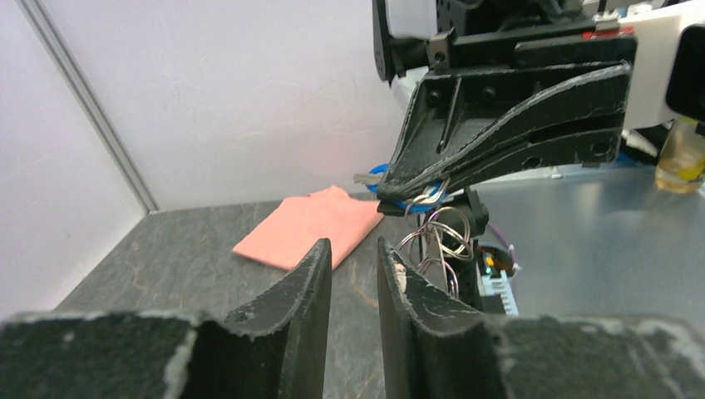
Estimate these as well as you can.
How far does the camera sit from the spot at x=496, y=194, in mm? ~752 millimeters
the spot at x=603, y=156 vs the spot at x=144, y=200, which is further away The spot at x=144, y=200
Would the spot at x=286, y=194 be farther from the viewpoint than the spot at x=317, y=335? Yes
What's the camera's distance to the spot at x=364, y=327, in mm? ~537 millimeters
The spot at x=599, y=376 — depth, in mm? ~30 millimeters
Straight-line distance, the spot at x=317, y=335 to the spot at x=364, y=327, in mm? ~464 millimeters
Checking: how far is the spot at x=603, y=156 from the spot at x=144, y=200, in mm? ~1039 millimeters
